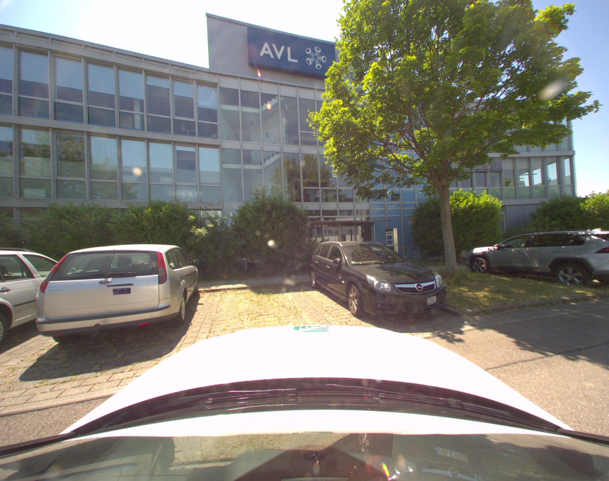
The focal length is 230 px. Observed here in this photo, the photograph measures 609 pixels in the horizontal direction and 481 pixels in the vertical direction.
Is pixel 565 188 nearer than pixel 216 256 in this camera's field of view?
No

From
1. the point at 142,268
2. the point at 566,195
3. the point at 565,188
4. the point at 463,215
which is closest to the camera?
the point at 142,268

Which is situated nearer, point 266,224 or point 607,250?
point 607,250

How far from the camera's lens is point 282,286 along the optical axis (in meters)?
7.68

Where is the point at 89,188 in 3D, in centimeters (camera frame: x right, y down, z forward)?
(-1056, -241, 1099)

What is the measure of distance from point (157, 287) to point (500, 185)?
22.8 metres

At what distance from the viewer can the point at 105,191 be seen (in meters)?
11.2

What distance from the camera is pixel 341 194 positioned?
20270 millimetres

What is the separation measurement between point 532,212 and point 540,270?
12.8 meters

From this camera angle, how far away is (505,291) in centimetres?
563

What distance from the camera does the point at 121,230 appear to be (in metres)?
8.25

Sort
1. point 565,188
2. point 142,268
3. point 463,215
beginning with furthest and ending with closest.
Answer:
point 565,188 > point 463,215 > point 142,268

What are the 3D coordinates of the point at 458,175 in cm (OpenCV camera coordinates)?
(507, -214, 773)

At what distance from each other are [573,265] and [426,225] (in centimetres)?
667

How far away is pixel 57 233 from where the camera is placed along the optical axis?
7.80 metres

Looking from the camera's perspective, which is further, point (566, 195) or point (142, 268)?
point (566, 195)

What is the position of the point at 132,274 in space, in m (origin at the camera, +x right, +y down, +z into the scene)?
(-2.61, 0.51, 3.36)

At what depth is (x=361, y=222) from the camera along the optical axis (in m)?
17.0

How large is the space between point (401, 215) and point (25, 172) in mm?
20288

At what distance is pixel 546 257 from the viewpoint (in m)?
7.01

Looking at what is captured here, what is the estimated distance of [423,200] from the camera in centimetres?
1657

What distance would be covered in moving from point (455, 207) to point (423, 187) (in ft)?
16.9

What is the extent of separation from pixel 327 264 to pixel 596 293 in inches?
251
